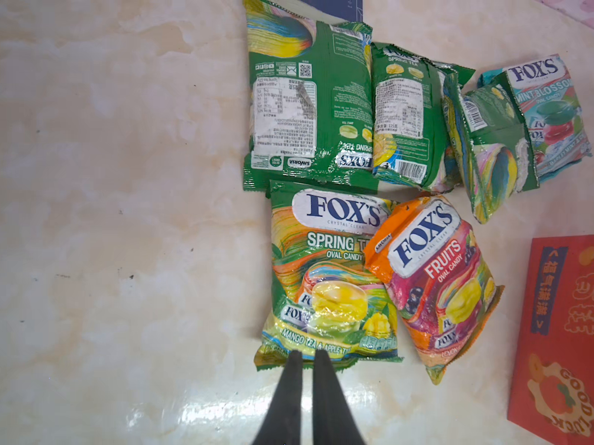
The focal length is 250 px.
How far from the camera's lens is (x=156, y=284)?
20.5cm

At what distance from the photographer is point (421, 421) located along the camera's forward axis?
0.25 m

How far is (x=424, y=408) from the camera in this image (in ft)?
0.82

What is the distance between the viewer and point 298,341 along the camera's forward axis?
0.20 metres

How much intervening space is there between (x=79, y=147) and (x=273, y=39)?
180 mm

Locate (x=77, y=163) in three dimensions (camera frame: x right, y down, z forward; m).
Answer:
(-0.170, -0.043, 0.201)

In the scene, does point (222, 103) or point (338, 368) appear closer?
point (338, 368)

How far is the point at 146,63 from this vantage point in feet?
0.72

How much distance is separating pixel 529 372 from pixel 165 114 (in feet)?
1.46

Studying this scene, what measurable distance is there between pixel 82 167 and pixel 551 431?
1.587 feet

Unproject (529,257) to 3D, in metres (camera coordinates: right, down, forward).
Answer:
(0.300, 0.042, 0.309)

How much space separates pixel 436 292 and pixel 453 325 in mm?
37

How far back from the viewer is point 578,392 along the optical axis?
22.3 cm

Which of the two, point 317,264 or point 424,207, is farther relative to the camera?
point 424,207

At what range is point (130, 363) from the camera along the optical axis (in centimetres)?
19.6

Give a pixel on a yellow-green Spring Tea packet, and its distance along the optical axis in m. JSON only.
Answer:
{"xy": [329, 277], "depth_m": 0.206}

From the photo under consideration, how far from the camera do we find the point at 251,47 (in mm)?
225
